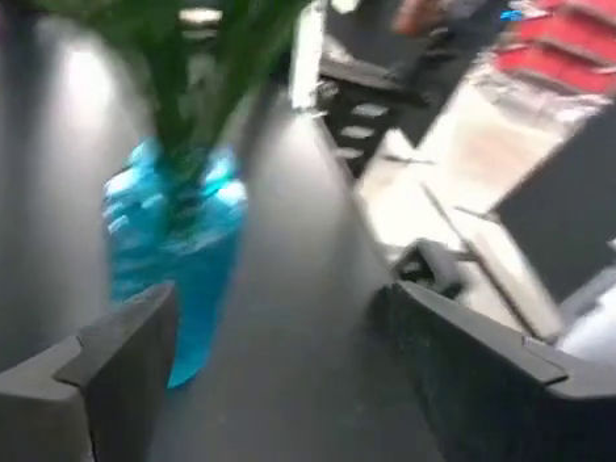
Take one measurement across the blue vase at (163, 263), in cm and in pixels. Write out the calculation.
Actual span ≈ 4.7 cm
Edge pixels: (109, 257), (230, 272)
Span in pixels = sqrt((230 - 109)^2 + (272 - 257)^2) = 122 px
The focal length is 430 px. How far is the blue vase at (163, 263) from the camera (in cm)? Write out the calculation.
Depth = focal length * actual span / span in pixels = 430 * 4.7 / 122 = 16.6 cm
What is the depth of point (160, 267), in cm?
15.9
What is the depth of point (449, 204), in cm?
230.0
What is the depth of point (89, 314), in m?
0.251
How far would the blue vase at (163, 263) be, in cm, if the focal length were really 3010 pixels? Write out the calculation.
Depth = focal length * actual span / span in pixels = 3010 * 4.7 / 122 = 116.0 cm
